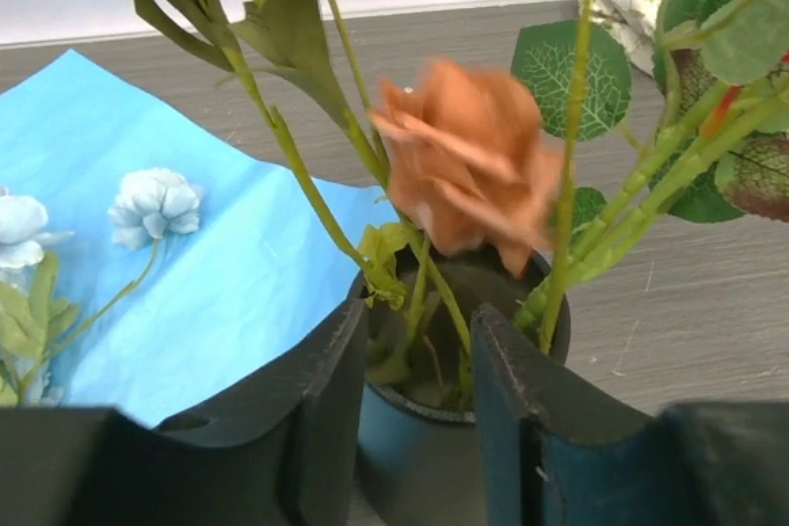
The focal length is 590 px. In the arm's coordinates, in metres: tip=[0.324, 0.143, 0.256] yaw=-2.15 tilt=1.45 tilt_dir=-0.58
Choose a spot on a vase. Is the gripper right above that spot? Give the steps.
Vase: pixel (419, 454)
Where the gripper would land: (421, 370)
Error right in the image ≈ -0.001 m
Error up in the image ≈ -0.019 m
Image right, in the arm's axes = (cos(yaw), sin(yaw)) = (cos(-2.15), sin(-2.15)) = (-0.547, -0.837)
Image up, in the arm's axes = (-sin(yaw), cos(yaw)) = (0.837, -0.547)
Move = error right × image right + error up × image up = -0.001 × (-0.547, -0.837) + (-0.019) × (0.837, -0.547) = (-0.015, 0.011) m
Target = tip + move = (0.324, 0.143) + (-0.015, 0.011) = (0.309, 0.154) m
Length of the move = √((-0.015)² + 0.011²) = 0.019 m
Lined up (within 0.02 m)? 0.019 < 0.02, so yes
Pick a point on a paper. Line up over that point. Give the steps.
Paper: pixel (248, 281)
Where the gripper would land: (421, 370)
Error right in the image ≈ -0.129 m
Error up in the image ≈ 0.138 m
Image right, in the arm's axes = (cos(yaw), sin(yaw)) = (cos(-2.15), sin(-2.15)) = (-0.547, -0.837)
Image up, in the arm's axes = (-sin(yaw), cos(yaw)) = (0.837, -0.547)
Move = error right × image right + error up × image up = -0.129 × (-0.547, -0.837) + 0.138 × (0.837, -0.547) = (0.186, 0.032) m
Target = tip + move = (0.324, 0.143) + (0.186, 0.032) = (0.510, 0.175) m
Length of the move = √(0.186² + 0.032²) = 0.189 m
Lined up before moving (within 0.02 m)? 0.189 ≥ 0.02, so no
